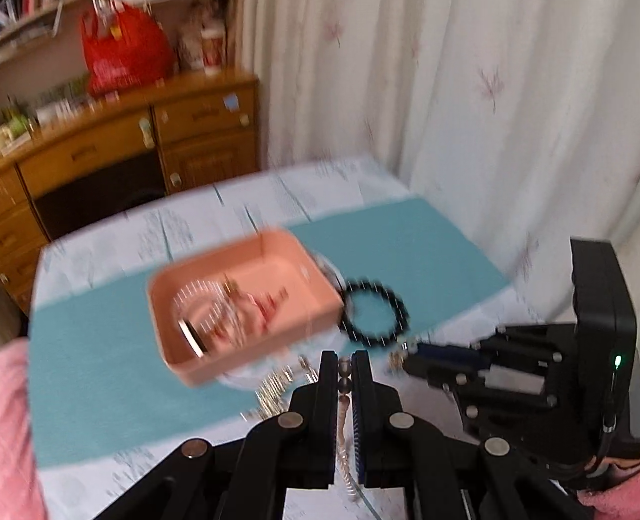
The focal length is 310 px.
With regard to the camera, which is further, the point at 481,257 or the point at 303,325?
the point at 481,257

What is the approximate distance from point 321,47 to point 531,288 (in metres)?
0.644

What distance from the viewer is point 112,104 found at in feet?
2.382

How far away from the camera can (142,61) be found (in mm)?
731

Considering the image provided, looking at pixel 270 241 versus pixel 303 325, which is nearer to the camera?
pixel 303 325

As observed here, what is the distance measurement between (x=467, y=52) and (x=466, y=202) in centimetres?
23.8

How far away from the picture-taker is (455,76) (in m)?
0.360

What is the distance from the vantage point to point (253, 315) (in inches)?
12.92

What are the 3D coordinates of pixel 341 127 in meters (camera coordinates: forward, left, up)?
(0.703, -0.049, 0.325)

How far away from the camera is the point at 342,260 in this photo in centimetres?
40.1

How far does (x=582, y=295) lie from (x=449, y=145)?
401 millimetres

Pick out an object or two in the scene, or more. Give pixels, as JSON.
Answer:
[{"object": "pale rope chain necklace", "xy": [343, 439]}]

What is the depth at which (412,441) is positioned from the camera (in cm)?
6.1

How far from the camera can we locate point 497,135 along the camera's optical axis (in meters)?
0.348

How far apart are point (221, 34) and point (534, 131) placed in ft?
3.442

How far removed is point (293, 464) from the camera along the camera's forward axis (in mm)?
61

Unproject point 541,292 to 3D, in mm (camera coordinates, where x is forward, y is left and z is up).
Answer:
(354, -315, -41)

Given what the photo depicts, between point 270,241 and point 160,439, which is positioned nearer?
point 160,439
